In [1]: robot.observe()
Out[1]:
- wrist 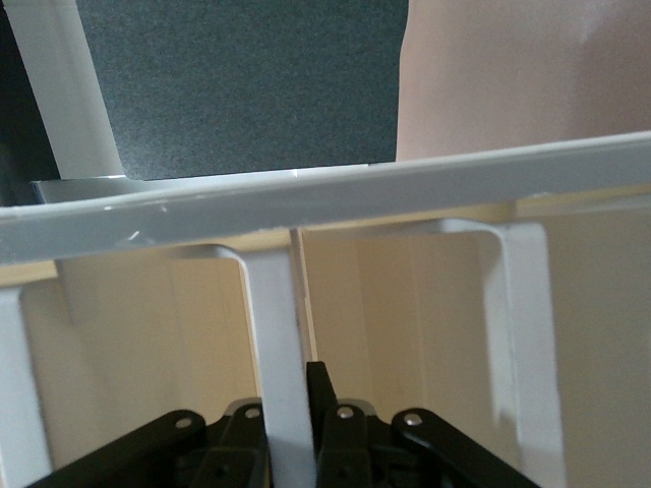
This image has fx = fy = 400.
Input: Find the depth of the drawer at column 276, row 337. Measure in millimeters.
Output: 103 mm
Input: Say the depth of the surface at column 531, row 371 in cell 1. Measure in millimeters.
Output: 105 mm
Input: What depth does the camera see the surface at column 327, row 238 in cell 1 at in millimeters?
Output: 195 mm
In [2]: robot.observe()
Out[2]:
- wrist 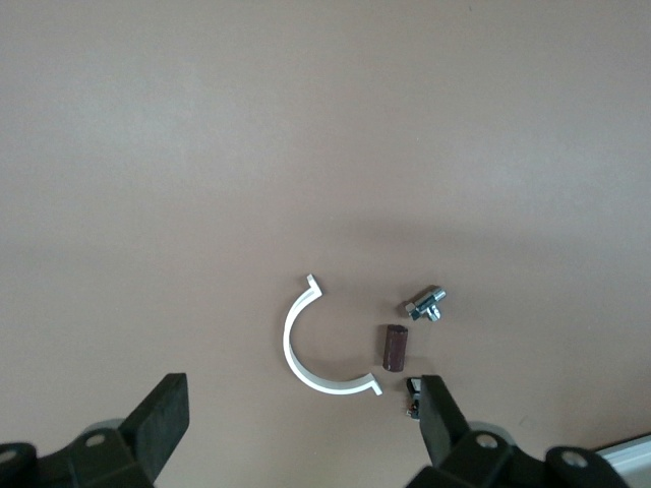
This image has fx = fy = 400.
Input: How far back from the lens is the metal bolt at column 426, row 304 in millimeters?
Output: 548 mm
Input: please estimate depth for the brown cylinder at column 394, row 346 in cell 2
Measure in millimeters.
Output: 554 mm
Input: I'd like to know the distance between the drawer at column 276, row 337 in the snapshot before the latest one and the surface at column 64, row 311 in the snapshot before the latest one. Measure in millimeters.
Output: 62 mm
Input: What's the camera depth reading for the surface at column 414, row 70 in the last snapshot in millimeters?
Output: 506 mm
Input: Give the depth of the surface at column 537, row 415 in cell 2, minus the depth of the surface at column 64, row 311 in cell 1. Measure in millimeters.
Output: 507 mm
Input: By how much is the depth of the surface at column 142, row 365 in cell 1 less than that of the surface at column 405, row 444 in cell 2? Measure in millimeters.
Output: 458 mm
